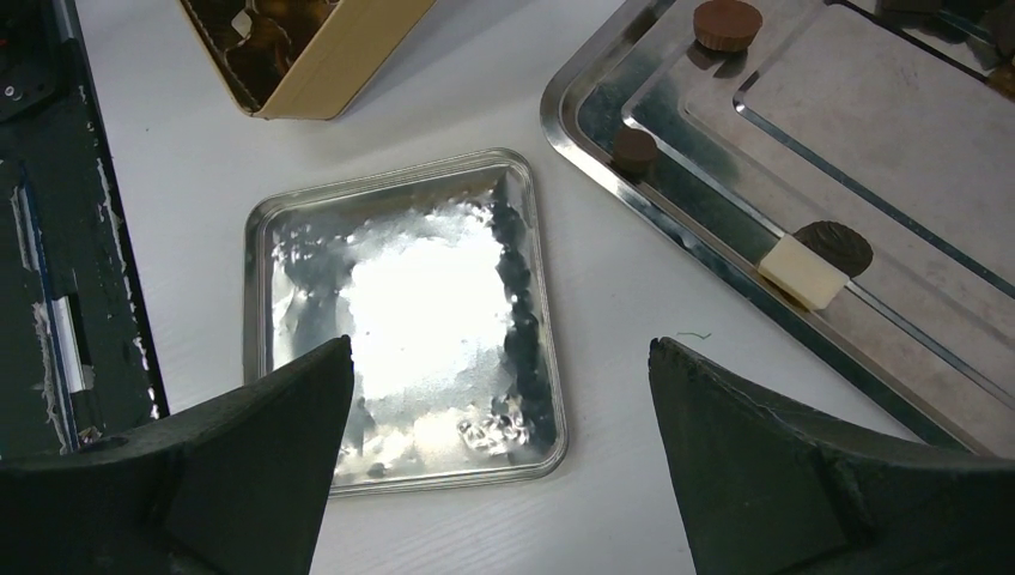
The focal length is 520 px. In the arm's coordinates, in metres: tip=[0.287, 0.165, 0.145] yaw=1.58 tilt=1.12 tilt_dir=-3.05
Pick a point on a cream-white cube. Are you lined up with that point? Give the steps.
Cream-white cube: pixel (794, 268)
Spot straight below the gripper: (545, 376)
Gap right in the image ≈ 0.125 m
Gap up in the image ≈ 0.050 m
Image right, in the arm's axes = (cos(yaw), sin(yaw)) = (cos(1.58), sin(1.58)) = (-0.009, 1.000)
Image up, in the arm's axes = (-sin(yaw), cos(yaw)) = (-1.000, -0.009)
Move = gap right × image right + gap up × image up = 0.125 × (-0.009, 1.000) + 0.050 × (-1.000, -0.009) = (-0.051, 0.125) m
Goal = tip + move = (0.287, 0.165) + (-0.051, 0.125) = (0.236, 0.290) m
Length of the move = √((-0.051)² + 0.125²) = 0.135 m
Lined up (within 0.02 m)? 0.135 ≥ 0.02, so no
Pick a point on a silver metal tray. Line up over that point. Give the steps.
Silver metal tray: pixel (844, 126)
Spot straight below the gripper: (545, 376)
Gap right in the image ≈ 0.164 m
Gap up in the image ≈ 0.131 m
Image right, in the arm's axes = (cos(yaw), sin(yaw)) = (cos(1.58), sin(1.58)) = (-0.009, 1.000)
Image up, in the arm's axes = (-sin(yaw), cos(yaw)) = (-1.000, -0.009)
Move = gap right × image right + gap up × image up = 0.164 × (-0.009, 1.000) + 0.131 × (-1.000, -0.009) = (-0.132, 0.163) m
Goal = tip + move = (0.287, 0.165) + (-0.132, 0.163) = (0.155, 0.328) m
Length of the move = √((-0.132)² + 0.163²) = 0.210 m
Lined up already (within 0.02 m)? 0.210 ≥ 0.02, so no
